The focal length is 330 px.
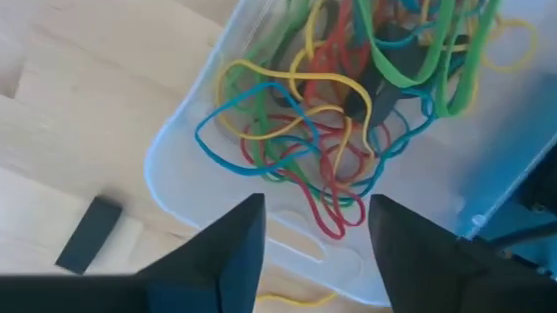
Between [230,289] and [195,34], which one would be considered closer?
[230,289]

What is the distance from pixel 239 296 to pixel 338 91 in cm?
13.1

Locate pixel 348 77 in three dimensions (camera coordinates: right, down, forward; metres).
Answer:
(0.034, -0.038, 0.157)

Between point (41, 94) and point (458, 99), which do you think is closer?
point (458, 99)

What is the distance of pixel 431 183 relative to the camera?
0.22 metres

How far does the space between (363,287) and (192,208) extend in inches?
5.76

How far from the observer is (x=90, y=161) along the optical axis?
8.37 inches

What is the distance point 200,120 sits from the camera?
0.20 m

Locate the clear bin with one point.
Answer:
(267, 161)

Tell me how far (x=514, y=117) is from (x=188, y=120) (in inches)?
8.33

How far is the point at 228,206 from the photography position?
22.8cm

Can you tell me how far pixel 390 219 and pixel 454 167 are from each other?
0.17 meters

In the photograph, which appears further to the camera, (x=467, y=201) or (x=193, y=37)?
(x=467, y=201)

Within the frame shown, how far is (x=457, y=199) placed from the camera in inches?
8.95

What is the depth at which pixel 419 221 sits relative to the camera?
0.249 ft

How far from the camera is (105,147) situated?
0.687 feet

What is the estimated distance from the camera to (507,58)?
0.20m

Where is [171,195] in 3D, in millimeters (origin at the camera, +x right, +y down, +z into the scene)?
(-72, 26, 223)
